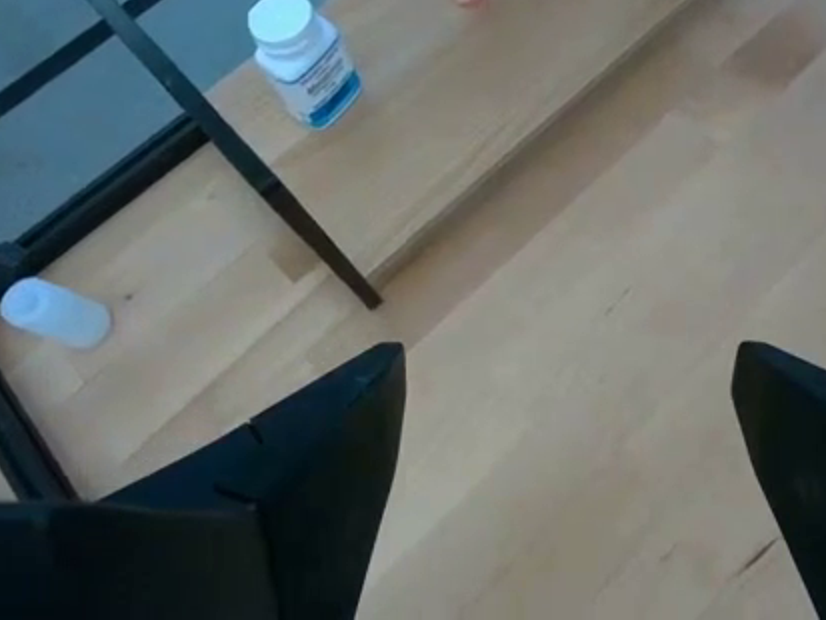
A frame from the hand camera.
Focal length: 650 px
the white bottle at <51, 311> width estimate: 1.3 inches.
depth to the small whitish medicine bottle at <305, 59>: 15.5 inches.
